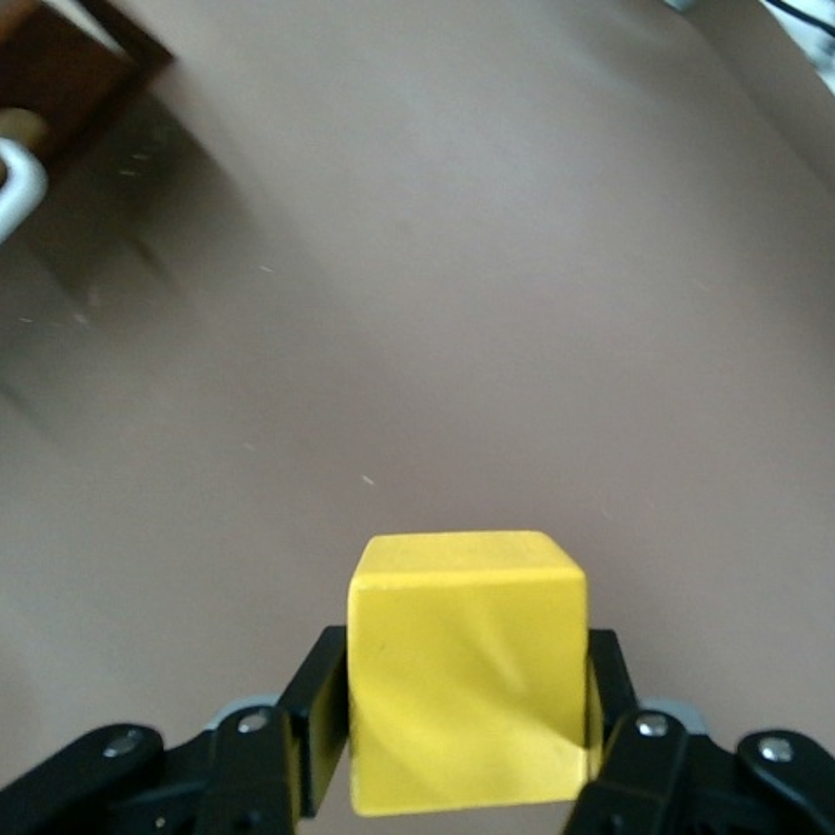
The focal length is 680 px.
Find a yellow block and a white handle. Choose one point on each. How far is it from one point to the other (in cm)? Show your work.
Yellow block: at (467, 621), depth ~ 13.8 cm
White handle: at (21, 192), depth ~ 40.2 cm
Difference across the image ~ 34.0 cm
Depth difference = 40.2 - 13.8 = 26.4 cm
Total distance = sqrt(difference across the image**2 + depth difference**2) = sqrt(34.0**2 + 26.4**2) = 43.0 cm
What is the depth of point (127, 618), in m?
0.57
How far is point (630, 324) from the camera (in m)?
0.51
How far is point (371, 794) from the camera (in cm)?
13.5
